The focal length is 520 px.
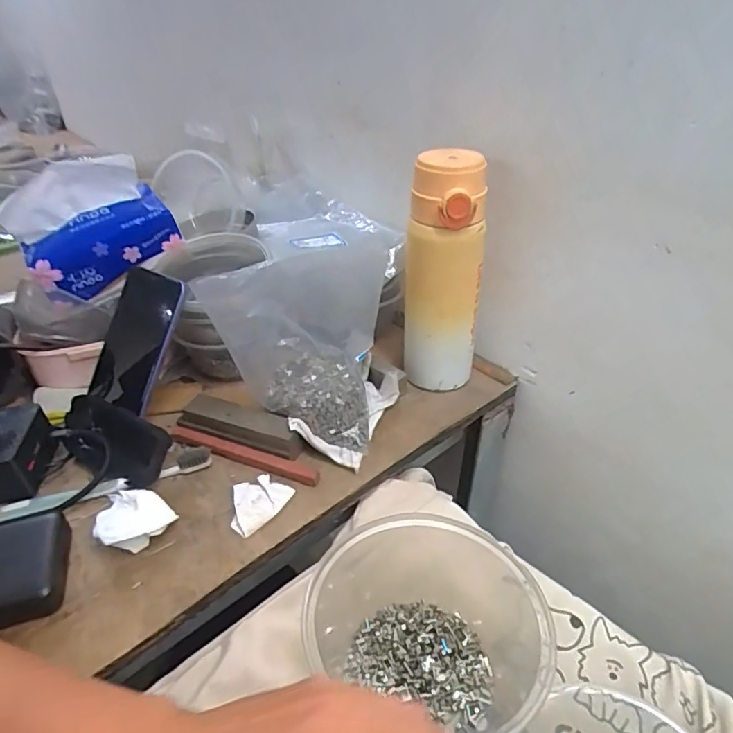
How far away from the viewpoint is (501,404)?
21.39 inches

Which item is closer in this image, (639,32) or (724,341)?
(639,32)

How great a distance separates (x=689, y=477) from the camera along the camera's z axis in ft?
1.427

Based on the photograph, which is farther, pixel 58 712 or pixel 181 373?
pixel 181 373

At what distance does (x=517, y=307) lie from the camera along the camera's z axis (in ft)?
1.707

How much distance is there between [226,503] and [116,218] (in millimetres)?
309

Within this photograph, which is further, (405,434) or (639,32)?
(405,434)

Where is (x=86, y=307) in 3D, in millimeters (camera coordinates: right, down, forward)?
(-277, -58, 513)

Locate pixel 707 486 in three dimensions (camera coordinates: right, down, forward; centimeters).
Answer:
(27.9, 9.8, 42.6)

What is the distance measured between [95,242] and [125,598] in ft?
1.101

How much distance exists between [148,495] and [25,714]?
215 mm

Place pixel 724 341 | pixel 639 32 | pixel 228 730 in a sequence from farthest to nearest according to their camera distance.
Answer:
pixel 724 341
pixel 639 32
pixel 228 730

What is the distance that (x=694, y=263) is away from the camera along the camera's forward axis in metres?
0.377

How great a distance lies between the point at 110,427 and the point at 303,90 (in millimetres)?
388

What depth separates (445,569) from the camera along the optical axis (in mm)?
402

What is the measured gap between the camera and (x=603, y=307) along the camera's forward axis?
451mm

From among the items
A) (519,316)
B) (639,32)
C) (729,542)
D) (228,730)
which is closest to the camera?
(228,730)

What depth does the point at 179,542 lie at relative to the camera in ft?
1.312

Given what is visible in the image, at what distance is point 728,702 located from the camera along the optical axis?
1.077 feet

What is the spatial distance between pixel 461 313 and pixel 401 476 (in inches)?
6.42

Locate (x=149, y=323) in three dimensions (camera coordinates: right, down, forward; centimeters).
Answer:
(-22.9, -4.6, 54.9)

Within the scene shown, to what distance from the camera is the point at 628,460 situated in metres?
0.474

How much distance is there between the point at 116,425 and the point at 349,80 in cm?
40.5
